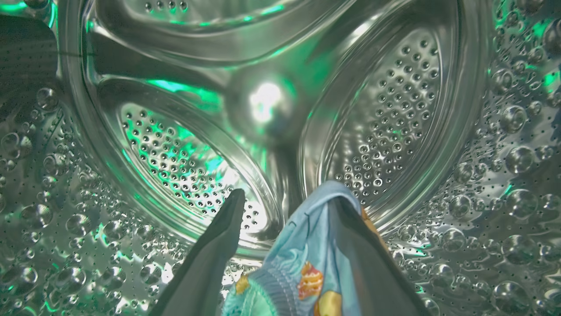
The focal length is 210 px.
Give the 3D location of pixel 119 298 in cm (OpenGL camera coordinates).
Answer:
(-19.0, -15.4, -24.7)

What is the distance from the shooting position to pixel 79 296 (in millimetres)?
221

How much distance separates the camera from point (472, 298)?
7.70 inches

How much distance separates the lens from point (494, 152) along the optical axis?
207 millimetres

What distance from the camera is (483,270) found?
0.195 m

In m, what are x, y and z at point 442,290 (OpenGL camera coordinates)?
(0.168, -0.127, -0.218)

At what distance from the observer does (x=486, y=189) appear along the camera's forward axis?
0.671ft

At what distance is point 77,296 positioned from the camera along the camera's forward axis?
0.720 ft

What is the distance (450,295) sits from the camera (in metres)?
0.211

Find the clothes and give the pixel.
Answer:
[302, 263]

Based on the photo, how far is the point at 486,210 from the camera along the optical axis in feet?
0.660
